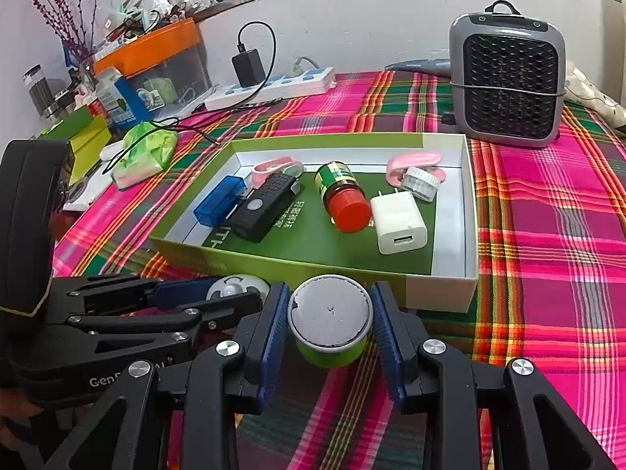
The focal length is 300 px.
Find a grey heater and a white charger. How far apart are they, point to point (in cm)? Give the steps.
Grey heater: at (505, 58), depth: about 20.3 cm
White charger: at (400, 227), depth: about 18.6 cm
Offset in the image plane: about 18.3 cm
Depth offset = 20.3 - 18.6 = 1.7 cm
Distance = sqrt(offset in the image plane^2 + depth offset^2) = sqrt(18.3^2 + 1.7^2) = 18.4 cm
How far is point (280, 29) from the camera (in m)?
0.604
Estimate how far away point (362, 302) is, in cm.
11.3
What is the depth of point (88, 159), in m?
0.506
